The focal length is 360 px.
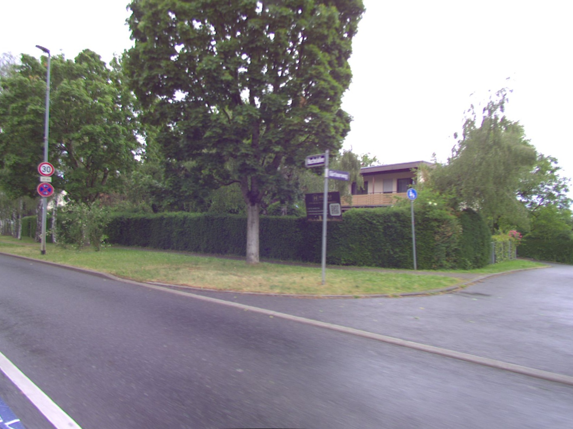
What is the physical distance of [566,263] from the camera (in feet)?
110

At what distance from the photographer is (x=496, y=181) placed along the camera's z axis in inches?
658

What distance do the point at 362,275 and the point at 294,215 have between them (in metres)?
9.77

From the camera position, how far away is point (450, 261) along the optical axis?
52.0 feet

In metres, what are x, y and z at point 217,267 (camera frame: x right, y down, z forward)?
(-2.34, 1.75, 11.92)

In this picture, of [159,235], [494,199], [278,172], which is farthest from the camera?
[159,235]

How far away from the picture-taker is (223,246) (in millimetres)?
18945

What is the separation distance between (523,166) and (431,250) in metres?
5.85

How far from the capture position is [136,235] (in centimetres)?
2504

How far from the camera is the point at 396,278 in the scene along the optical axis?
1013 cm

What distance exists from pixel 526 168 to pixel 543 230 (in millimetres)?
23619

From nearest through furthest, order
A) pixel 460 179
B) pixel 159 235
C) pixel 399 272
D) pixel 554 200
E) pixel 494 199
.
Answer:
pixel 399 272
pixel 494 199
pixel 460 179
pixel 159 235
pixel 554 200

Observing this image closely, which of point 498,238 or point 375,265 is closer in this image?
point 375,265

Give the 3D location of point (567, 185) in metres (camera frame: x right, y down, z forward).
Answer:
(27.61, -2.77, 36.86)

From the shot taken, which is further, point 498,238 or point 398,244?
point 498,238

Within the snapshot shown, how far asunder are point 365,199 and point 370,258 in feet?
45.4

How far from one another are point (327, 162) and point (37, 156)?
56.2ft

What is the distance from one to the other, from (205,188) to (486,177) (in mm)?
12037

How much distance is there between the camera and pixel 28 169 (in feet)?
61.8

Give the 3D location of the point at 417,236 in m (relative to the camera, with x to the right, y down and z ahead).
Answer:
(5.34, 0.86, 15.00)

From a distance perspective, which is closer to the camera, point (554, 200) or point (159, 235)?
point (159, 235)

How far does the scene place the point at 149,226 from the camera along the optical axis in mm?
24108

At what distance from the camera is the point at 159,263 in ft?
43.5
